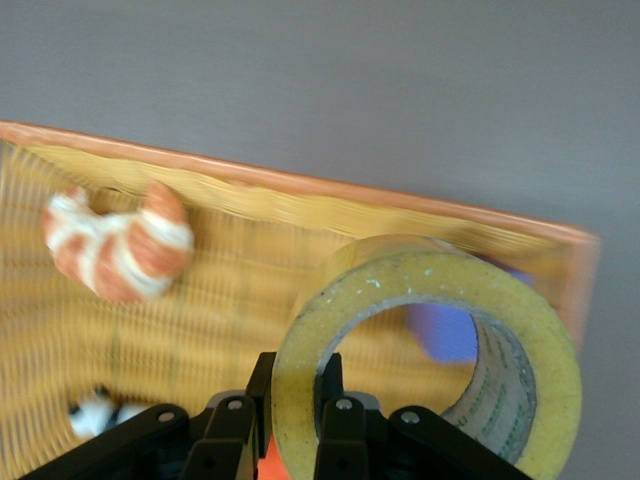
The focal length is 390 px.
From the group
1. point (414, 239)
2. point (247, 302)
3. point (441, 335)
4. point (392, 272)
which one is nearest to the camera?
point (392, 272)

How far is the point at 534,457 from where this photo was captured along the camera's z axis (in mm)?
139

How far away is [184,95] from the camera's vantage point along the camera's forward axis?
297 millimetres

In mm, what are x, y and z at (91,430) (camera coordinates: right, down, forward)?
(-183, 147, 303)

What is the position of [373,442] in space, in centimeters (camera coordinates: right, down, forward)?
(1.4, 5.5, 10.8)

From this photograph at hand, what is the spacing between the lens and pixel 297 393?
135mm

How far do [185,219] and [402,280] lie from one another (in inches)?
7.88

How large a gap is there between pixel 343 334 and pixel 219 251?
20.3cm

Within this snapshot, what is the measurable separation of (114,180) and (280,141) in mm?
127

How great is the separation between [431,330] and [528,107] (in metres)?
0.195

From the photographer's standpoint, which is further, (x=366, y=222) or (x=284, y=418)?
(x=366, y=222)

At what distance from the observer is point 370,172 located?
1.016 feet

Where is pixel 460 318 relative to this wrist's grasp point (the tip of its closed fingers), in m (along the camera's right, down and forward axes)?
(0.101, -0.013, 0.092)

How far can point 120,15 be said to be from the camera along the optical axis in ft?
0.941

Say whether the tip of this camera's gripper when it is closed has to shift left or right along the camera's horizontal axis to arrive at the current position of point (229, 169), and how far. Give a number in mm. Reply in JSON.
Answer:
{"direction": "left", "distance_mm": 50}

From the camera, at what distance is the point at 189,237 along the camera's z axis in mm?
282

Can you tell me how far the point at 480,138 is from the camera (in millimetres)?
308

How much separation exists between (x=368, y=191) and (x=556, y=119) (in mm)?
179

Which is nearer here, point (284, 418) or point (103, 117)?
point (284, 418)

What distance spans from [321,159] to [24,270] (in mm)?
234

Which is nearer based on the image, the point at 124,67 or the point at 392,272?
the point at 392,272

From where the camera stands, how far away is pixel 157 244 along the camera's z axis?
266 millimetres

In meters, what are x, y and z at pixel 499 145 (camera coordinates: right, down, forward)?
(0.141, -0.079, 0.309)

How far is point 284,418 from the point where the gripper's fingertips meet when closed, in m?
0.028

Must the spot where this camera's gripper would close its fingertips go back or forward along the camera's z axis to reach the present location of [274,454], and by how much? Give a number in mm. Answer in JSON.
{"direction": "forward", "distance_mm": 54}

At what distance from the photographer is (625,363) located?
1.120 ft

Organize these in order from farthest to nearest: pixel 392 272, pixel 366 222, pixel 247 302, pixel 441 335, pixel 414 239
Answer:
pixel 247 302, pixel 366 222, pixel 441 335, pixel 414 239, pixel 392 272
